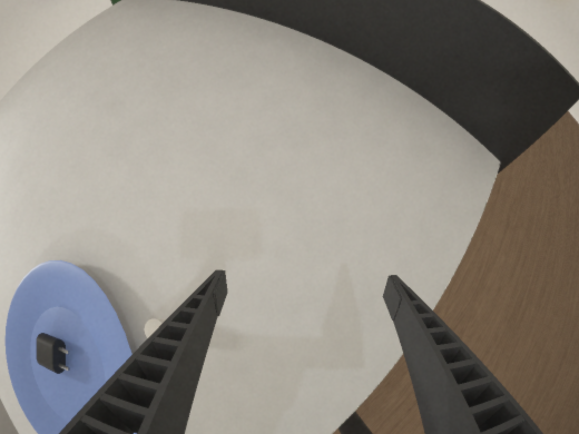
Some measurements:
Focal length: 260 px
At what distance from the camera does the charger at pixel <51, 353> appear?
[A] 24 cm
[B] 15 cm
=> B
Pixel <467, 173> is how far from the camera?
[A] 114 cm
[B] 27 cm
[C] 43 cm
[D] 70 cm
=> B
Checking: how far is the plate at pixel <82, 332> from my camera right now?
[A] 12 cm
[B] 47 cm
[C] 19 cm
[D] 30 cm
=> C
